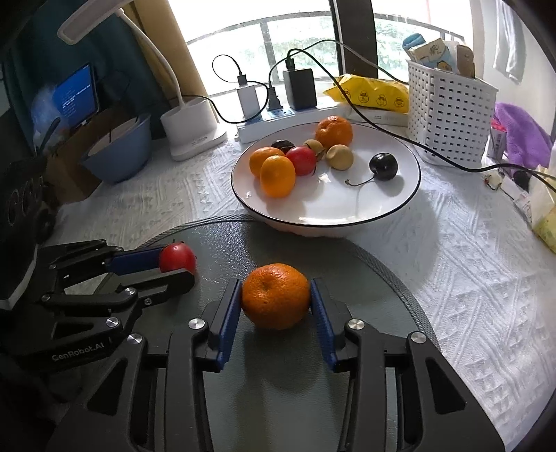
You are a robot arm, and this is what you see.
Prompt: At what distance from the camera does the smooth grey mat at (299, 410) appear?
Response: 0.085 metres

Prompt: does the camera sit more than 0.07 metres from the glazed plate at (351, 212)
Return a boolean.
Response: True

Prompt: how far away is the spot at pixel (302, 158) from the camera in this shot
Response: 0.193 metres

Prompt: Distance from camera: which is greater, the spot at pixel (112, 255) or the dimpled orange at (275, 296)?
Response: The spot at pixel (112, 255)

Prompt: Find the difference in distance from the camera, the spot at pixel (260, 119) versus the spot at pixel (327, 166).
Response: 0.084 metres

Prompt: Give the depth of the spot at pixel (435, 206) relative to the camera.
Response: 0.158 metres

Prompt: closer one? the spot at pixel (237, 217) / the spot at pixel (169, 101)
Response: The spot at pixel (237, 217)

